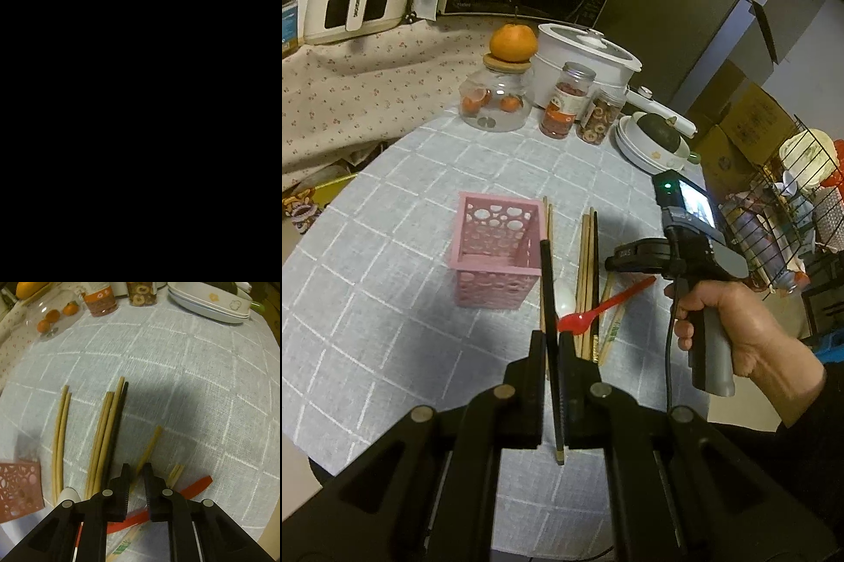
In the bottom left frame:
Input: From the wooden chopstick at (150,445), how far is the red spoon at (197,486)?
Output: ~2.5 inches
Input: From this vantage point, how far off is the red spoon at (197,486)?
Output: ~4.2 inches
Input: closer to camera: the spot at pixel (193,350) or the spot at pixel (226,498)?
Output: the spot at pixel (226,498)
